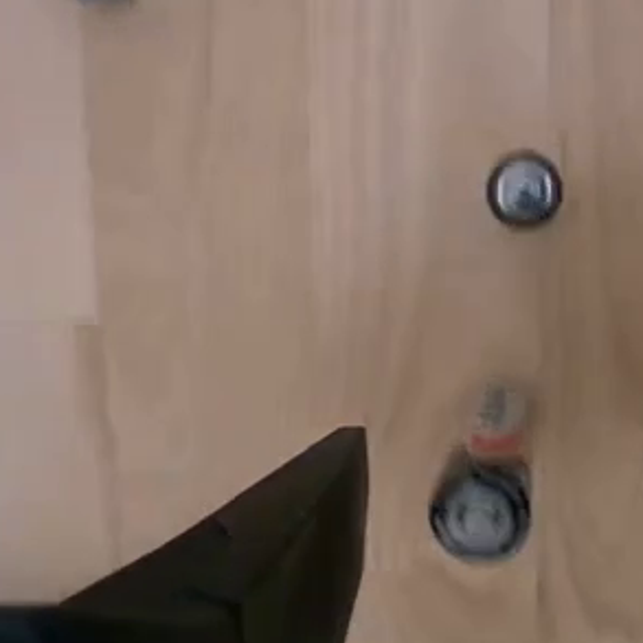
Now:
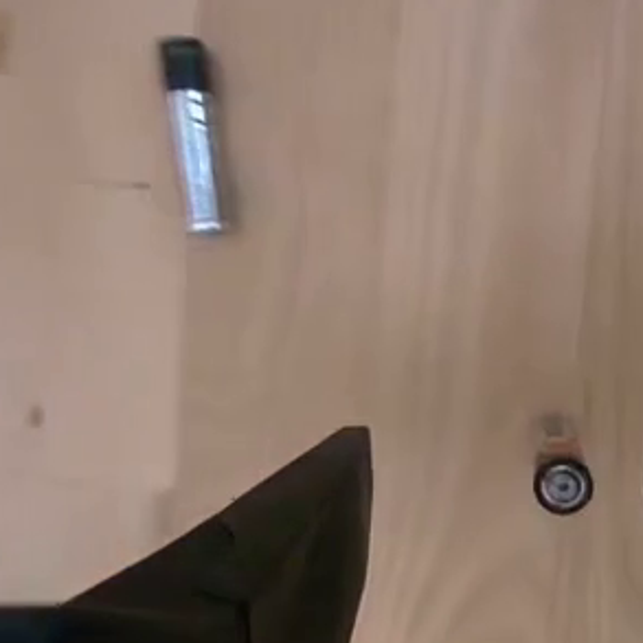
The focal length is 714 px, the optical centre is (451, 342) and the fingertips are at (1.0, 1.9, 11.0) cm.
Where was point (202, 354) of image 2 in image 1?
[113, 152]
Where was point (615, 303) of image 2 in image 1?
[590, 28]
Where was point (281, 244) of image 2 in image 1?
[190, 5]
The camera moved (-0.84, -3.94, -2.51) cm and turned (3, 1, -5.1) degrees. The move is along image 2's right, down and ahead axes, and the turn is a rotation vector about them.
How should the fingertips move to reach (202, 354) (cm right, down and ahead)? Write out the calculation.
Match in image 1: (113, 152)
Lens distortion: small
Corrected for the turn = (113, 152) rotated by (-3, -1, 5.1) degrees = (119, 161)
Shift in y = 161 - 354 = -193 px
Pixels from centre = 161 - 342 = -181 px
Depth = (focal length * move down - pixels from centre * move ahead) / shift = (714 * (-3.94) - (-181) * (-2.51)) / (-193) = (-2813.16 - 454.31) / (-193) = -3267.47 / (-193) = 16.9 cm
Right of the camera = (x - centre x) * depth / focal length = (202 - 451) * 16.9 / 714 = -5.9 cm
Down from the camera = (y - centre y) * depth / focal length = (354 - 342) * 16.9 / 714 = 0.3 cm
From the fingertips = (right, down, depth) - fingertips = (-5.9, 0.3, 16.9) - (1.0, 1.9, 11.0) = (-6.9, -1.6, 5.9) cm
If I closed now, would that point be between the fingertips? no
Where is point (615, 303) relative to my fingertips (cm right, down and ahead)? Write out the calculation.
Match in image 1: (590, 28)
Lens distortion: small
Corrected for the turn = (590, 28) rotated by (-3, -1, 5.1) degrees = (599, 85)
Shift in y = 85 - 303 = -218 px
Pixels from centre = 85 - 342 = -257 px
Depth = (focal length * move down - pixels from centre * move ahead) / shift = (714 * (-3.94) - (-257) * (-2.51)) / (-218) = (-2813.16 - 645.07) / (-218) = -3458.23 / (-218) = 15.9 cm
Right of the camera = (x - centre x) * depth / focal length = (615 - 451) * 15.9 / 714 = 3.7 cm
Down from the camera = (y - centre y) * depth / focal length = (303 - 342) * 15.9 / 714 = -0.9 cm
From the fingertips = (right, down, depth) - fingertips = (3.7, -0.9, 15.9) - (1.0, 1.9, 11.0) = (2.7, -2.8, 4.9) cm
If I closed now, would that point be between the fingertips? no
